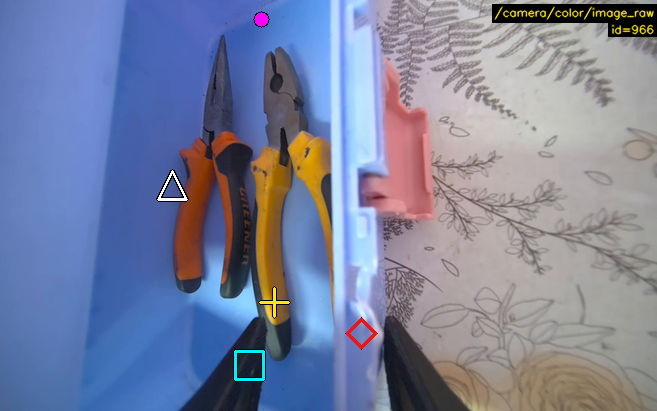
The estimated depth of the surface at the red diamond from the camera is 7 cm.
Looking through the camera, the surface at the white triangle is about 16 cm away.
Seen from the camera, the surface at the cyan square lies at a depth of 7 cm.
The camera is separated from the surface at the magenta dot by 16 cm.
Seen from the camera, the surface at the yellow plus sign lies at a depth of 12 cm.
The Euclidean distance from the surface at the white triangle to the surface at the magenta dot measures 12 cm.
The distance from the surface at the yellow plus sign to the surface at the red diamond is 7 cm.
